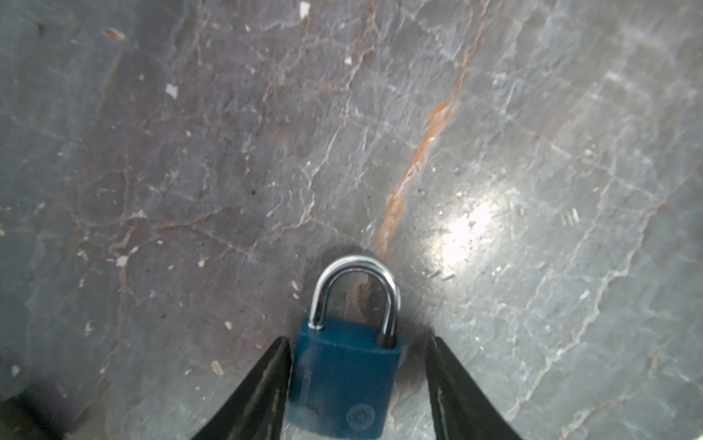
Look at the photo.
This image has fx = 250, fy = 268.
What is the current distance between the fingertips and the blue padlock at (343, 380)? About 0.5 in
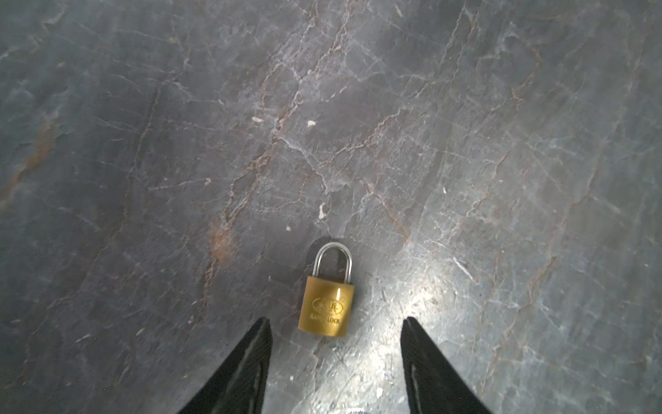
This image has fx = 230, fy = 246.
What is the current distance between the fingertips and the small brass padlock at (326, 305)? About 0.8 in
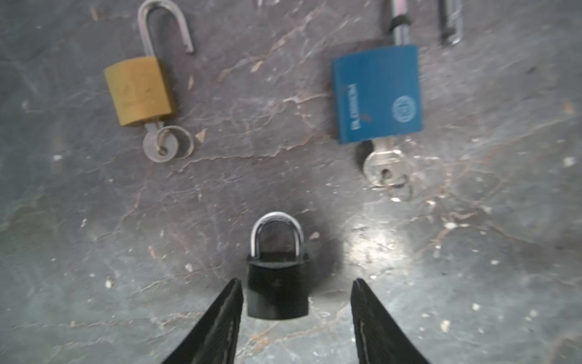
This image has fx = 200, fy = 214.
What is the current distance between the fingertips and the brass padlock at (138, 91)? About 4.4 in
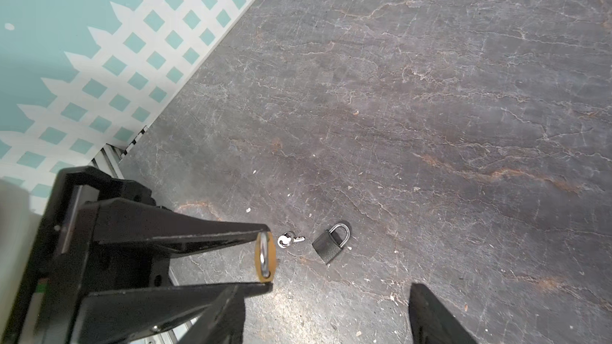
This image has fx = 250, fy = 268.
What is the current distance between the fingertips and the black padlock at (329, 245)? About 9.3 in
